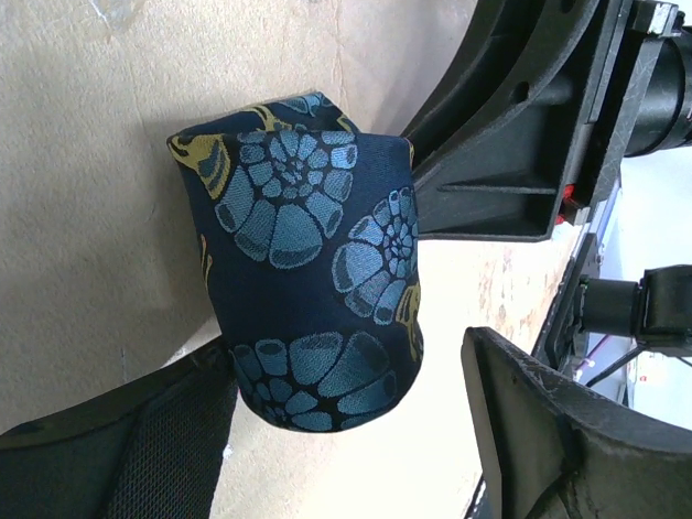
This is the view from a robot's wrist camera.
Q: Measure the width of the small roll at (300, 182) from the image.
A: Roughly 54 millimetres.
